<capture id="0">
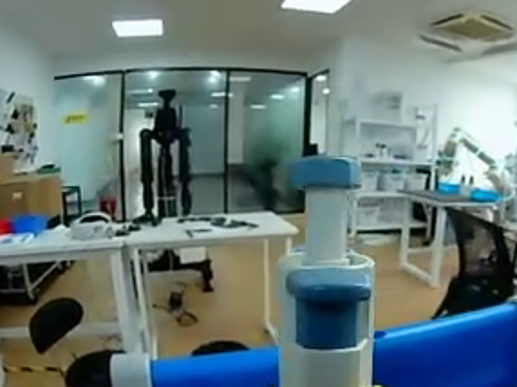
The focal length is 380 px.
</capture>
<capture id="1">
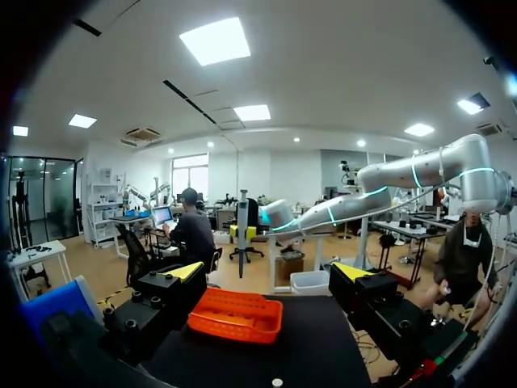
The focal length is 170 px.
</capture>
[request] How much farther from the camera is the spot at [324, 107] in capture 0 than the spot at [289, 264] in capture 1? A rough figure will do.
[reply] 3.6 m
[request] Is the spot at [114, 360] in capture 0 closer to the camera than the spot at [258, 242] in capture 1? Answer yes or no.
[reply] Yes
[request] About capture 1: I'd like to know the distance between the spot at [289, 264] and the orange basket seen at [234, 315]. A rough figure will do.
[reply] Roughly 1.8 m
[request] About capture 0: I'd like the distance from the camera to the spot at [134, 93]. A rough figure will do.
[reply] Roughly 5.5 m
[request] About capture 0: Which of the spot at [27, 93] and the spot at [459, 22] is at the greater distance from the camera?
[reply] The spot at [27, 93]
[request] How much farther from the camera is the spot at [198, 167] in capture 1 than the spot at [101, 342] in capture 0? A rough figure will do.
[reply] 3.3 m
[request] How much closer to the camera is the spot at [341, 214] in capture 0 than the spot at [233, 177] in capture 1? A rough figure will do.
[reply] 5.2 m
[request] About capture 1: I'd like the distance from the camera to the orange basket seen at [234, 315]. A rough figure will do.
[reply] Roughly 0.5 m
